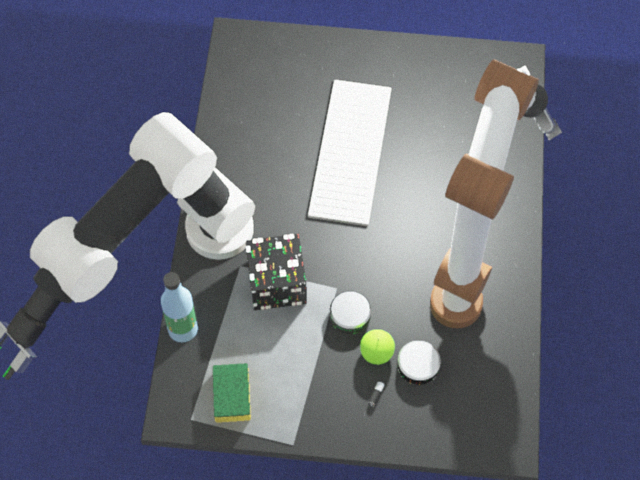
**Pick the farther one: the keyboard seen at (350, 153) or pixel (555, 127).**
The keyboard seen at (350, 153)

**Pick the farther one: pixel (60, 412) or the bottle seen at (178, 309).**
Pixel (60, 412)

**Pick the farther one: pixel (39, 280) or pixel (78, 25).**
Pixel (78, 25)

